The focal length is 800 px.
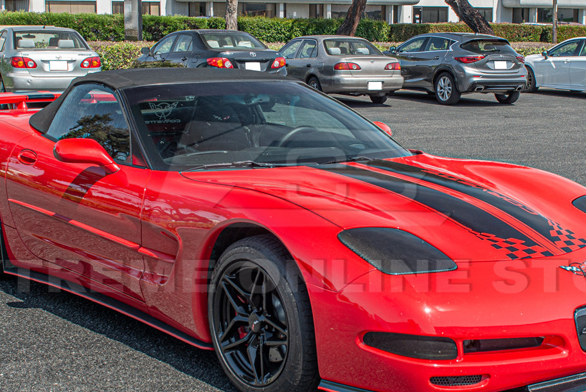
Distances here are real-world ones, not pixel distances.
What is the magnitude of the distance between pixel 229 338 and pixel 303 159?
99cm

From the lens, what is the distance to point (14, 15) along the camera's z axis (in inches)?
1485

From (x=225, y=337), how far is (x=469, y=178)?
1.37 meters

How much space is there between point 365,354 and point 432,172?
130 cm

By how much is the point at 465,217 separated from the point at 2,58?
13.4 meters

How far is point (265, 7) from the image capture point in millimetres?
54569

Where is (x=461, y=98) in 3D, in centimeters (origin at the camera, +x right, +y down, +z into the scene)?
(408, -236, 1936)

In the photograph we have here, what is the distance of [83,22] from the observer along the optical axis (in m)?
37.7

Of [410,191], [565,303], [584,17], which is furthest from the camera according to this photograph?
[584,17]

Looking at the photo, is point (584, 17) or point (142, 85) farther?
point (584, 17)

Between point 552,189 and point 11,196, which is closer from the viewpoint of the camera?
point 552,189

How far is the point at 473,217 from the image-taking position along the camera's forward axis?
316cm

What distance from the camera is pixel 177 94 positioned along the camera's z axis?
406 centimetres

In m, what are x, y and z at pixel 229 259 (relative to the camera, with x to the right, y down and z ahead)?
(-0.25, 0.25, 3.16)

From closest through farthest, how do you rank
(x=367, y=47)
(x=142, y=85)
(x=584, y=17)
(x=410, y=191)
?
(x=410, y=191) → (x=142, y=85) → (x=367, y=47) → (x=584, y=17)

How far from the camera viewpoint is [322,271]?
2802 mm

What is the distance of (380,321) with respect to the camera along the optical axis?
2.66 m

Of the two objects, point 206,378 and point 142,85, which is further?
point 142,85

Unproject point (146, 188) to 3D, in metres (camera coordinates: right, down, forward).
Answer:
(-0.65, -0.03, 3.59)

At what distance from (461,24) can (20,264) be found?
43742mm

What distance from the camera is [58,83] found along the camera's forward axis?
48.6ft

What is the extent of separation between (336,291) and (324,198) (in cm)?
50

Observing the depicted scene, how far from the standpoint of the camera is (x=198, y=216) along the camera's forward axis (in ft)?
10.8
